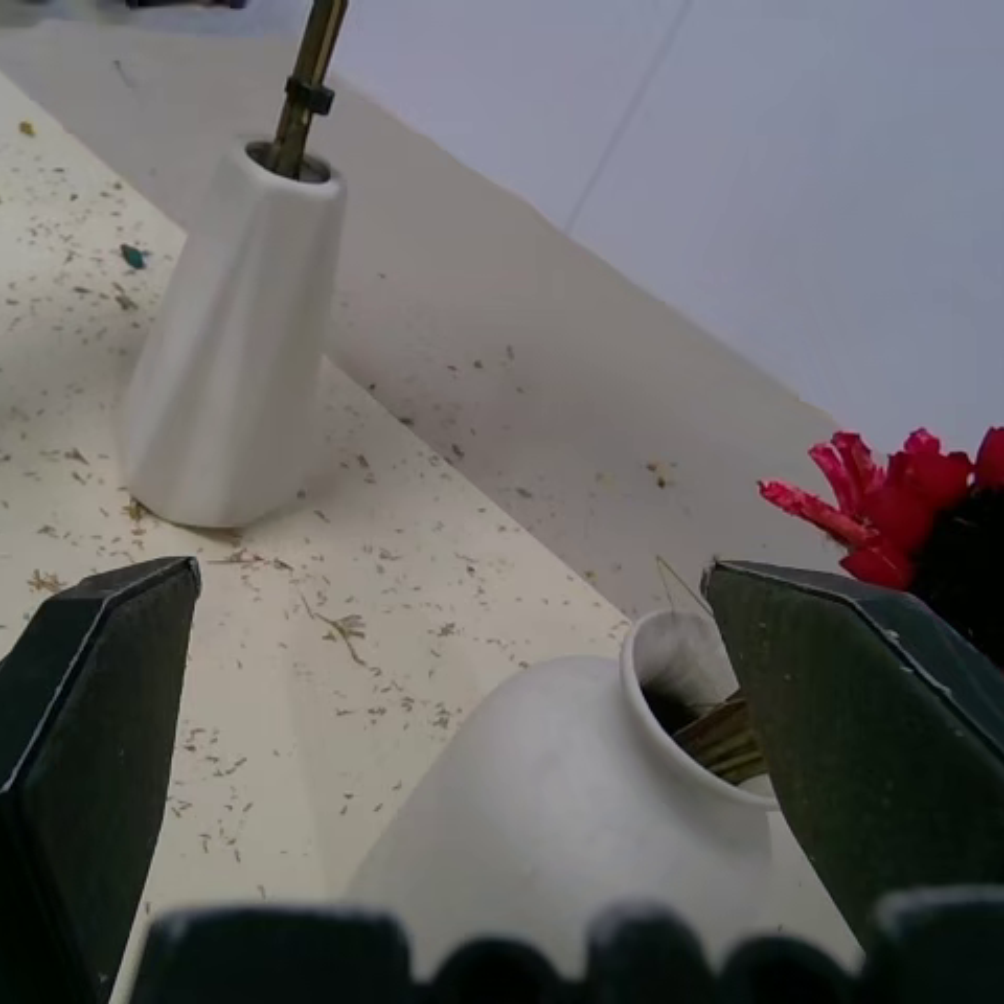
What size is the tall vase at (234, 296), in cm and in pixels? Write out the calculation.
Physical size ≈ 14.1 cm
Opposite edges: (201, 526), (257, 143)
Size in the image = sqrt((257 - 201)^2 + (526 - 143)^2) = 387 px
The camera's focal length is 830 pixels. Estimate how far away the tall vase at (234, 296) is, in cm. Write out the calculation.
Distance from the camera = focal length * physical size / size in the image = 830 * 14.1 / 387 = 30.2 cm
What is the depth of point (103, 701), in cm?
7.1
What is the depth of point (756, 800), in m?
0.149
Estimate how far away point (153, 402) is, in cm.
30.4
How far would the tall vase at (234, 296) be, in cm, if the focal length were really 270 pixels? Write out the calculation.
Distance from the camera = focal length * physical size / size in the image = 270 * 14.1 / 387 = 9.8 cm
